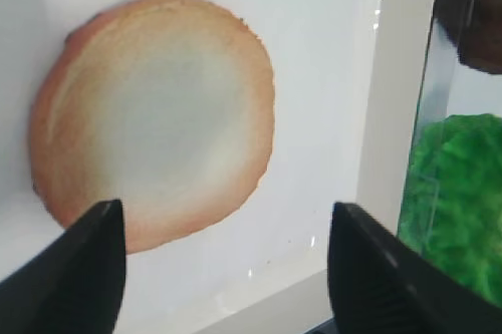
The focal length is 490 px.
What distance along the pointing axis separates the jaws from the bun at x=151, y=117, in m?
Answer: 0.053 meters forward.
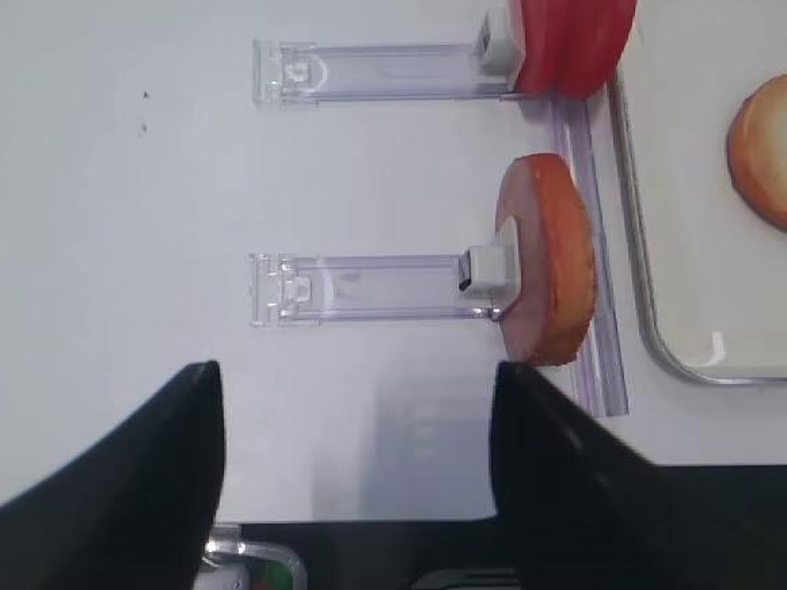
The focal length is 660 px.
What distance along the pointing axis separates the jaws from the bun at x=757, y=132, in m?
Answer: 0.246 meters forward.
